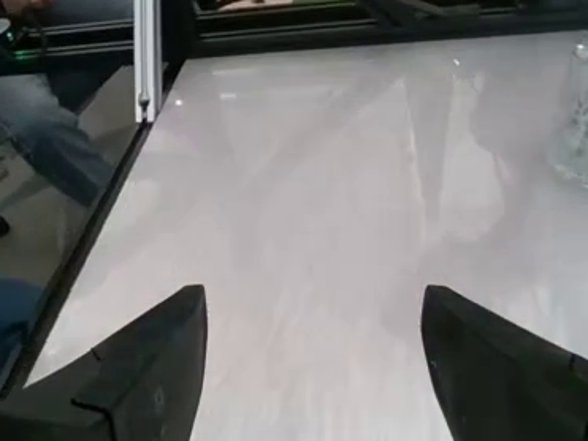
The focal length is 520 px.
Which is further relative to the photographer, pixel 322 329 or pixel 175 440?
pixel 322 329

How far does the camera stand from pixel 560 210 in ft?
1.083

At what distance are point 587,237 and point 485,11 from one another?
25.7 centimetres

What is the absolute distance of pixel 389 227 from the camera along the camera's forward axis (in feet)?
1.104

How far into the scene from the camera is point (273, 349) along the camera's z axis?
28.4cm

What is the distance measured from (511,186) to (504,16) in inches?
8.20

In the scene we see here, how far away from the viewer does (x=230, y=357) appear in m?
0.283

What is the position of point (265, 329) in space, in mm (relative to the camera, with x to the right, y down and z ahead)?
(-17, 62, 294)

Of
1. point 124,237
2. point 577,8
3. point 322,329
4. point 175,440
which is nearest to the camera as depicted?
point 175,440

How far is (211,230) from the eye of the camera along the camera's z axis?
354 mm

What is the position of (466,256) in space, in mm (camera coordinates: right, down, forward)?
(104, 22, 314)

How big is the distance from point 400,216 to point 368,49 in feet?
0.724

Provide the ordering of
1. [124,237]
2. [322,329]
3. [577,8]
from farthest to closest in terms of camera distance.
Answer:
1. [577,8]
2. [124,237]
3. [322,329]

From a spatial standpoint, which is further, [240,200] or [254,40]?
[254,40]

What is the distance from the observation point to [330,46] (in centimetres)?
50.4

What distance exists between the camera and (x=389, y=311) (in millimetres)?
292

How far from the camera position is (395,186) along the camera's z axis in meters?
0.363

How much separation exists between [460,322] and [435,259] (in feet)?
0.767

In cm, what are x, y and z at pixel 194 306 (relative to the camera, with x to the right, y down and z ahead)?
(-1.8, 1.6, 9.1)

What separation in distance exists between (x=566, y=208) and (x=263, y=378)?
0.712 ft

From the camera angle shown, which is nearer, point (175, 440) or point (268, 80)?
point (175, 440)

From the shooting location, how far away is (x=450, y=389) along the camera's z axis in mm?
93

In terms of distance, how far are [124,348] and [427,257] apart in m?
0.265
